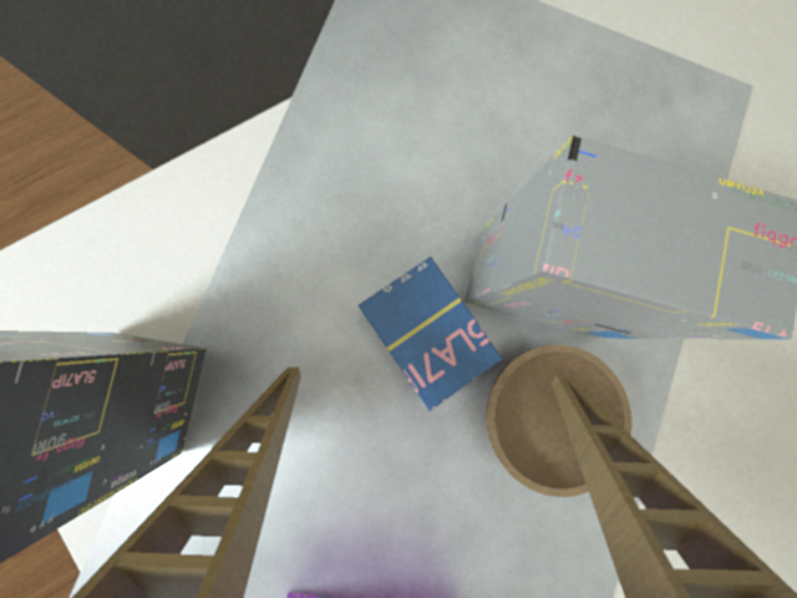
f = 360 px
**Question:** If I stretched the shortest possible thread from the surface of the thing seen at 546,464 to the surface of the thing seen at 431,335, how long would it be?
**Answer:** 0.006 m

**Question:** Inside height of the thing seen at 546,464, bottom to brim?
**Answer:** 0.017 m

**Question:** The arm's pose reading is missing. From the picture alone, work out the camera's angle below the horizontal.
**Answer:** 83 degrees

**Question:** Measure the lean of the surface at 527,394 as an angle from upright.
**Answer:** 90 degrees

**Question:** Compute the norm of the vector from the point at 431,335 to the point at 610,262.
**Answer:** 0.088 m

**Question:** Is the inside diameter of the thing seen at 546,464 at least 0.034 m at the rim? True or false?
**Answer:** true

